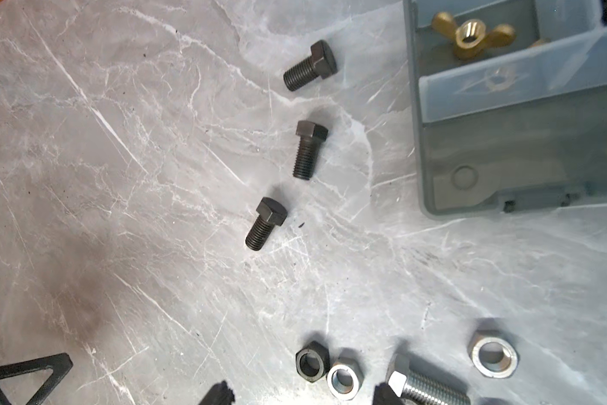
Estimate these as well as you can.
Input: Would the brass-coloured wing nut at [473, 32] be on the left or right hand side of a person looking over the camera's shoulder?
Output: right
Input: With left and right reversed by mistake, which of the brass-coloured wing nut at [473, 32] or the black hex nut at [312, 362] would be picked as 'the one on the right'?
Output: the black hex nut
